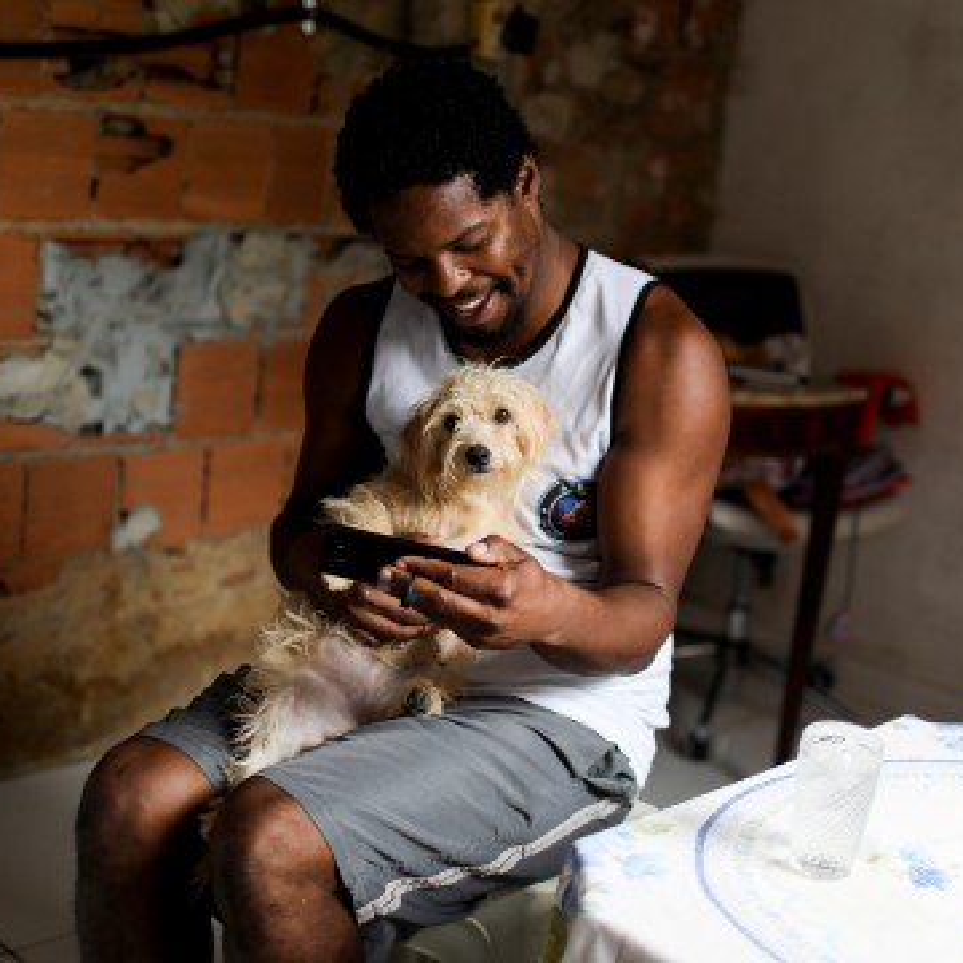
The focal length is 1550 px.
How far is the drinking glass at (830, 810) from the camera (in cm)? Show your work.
Endpoints: (846, 722), (817, 878)
True size ~ 13.2 cm
Size in the image = sqrt((846 - 817)**2 + (878 - 722)**2) = 159 px
Distance from the camera = focal length * true size / size in the image = 1550 * 13.2 / 159 = 128.7 cm
